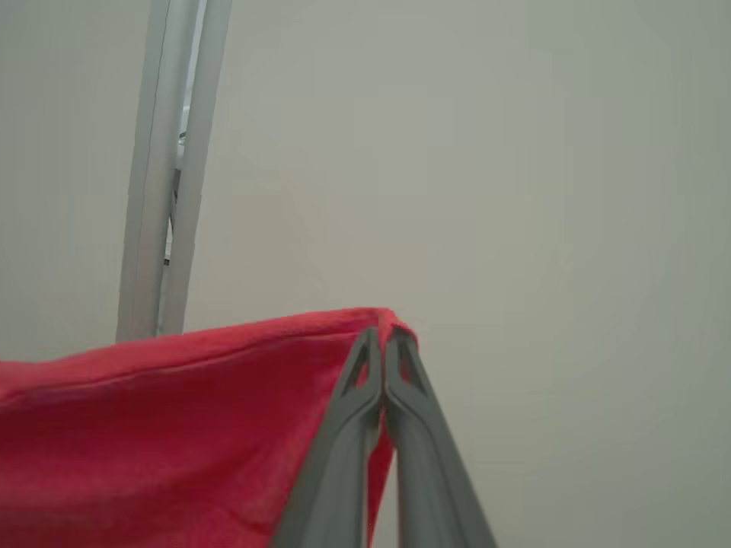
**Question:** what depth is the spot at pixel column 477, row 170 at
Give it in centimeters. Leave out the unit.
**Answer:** 35.4

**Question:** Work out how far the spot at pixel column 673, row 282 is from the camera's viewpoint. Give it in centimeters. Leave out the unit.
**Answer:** 32.7

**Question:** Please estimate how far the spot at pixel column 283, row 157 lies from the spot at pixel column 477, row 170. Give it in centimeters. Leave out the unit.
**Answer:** 18.8

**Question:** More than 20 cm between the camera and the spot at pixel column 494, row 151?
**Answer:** Yep

